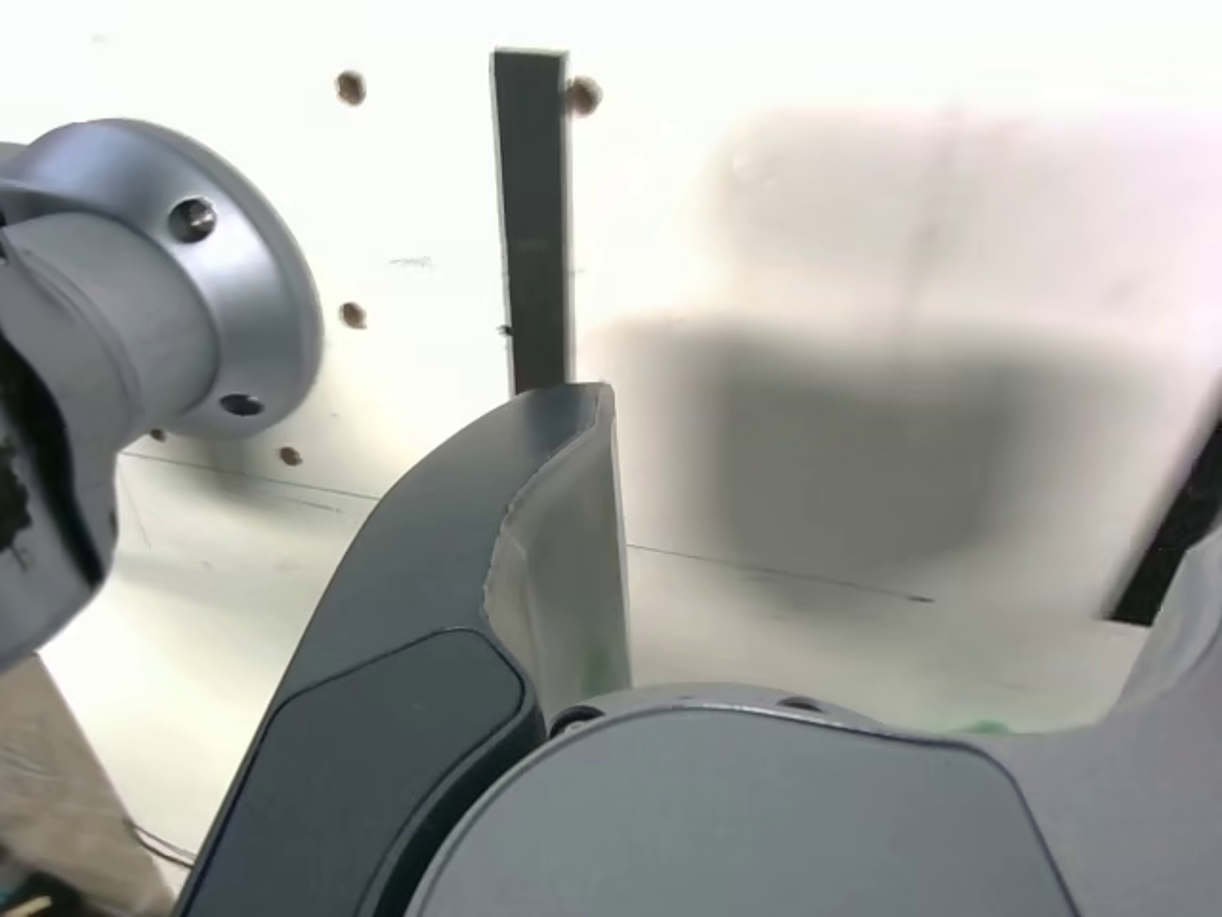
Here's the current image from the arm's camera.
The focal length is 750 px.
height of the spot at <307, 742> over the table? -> Its height is 16 cm.
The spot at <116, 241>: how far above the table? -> It's 3 cm up.
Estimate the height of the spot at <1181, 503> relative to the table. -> It's 0 cm up.
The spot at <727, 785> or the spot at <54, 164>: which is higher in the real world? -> The spot at <727, 785> is higher.
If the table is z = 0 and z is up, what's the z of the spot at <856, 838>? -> It's 17 cm up.
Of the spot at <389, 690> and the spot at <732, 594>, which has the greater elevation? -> The spot at <389, 690> is higher.
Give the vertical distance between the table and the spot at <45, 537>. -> Its height is 9 cm.
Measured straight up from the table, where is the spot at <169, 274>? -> Its height is 3 cm.
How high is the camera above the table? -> It's 20 cm up.
